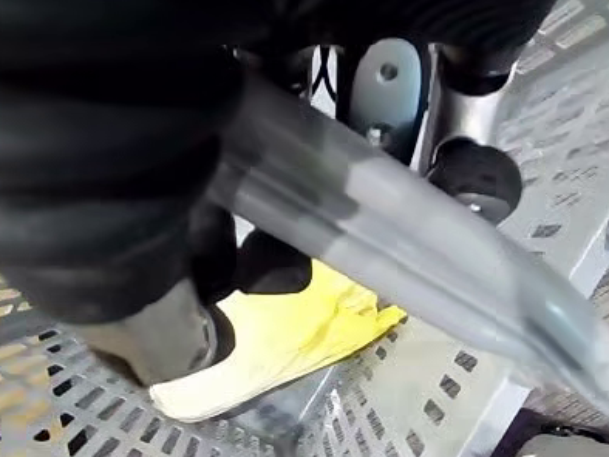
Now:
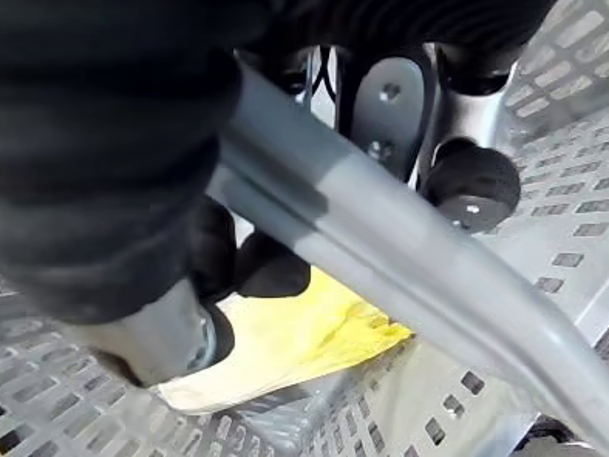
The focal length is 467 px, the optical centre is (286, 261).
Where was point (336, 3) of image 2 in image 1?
on the gripper
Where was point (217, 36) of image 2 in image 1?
on the gripper
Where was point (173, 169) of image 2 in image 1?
on the gripper
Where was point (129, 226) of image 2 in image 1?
on the gripper
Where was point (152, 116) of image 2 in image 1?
on the gripper
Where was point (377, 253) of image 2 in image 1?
moved
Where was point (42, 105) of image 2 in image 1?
on the gripper
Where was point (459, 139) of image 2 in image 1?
on the gripper
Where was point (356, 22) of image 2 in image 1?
on the gripper
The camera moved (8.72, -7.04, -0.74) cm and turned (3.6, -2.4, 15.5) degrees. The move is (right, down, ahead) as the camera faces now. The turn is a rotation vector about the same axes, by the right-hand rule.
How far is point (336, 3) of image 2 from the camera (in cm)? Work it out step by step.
In image 1: it moves with the camera, so can't triangulate
Depth ≈ 7.1 cm
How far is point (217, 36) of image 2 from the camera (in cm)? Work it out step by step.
In image 1: it moves with the camera, so can't triangulate
Depth ≈ 5.2 cm
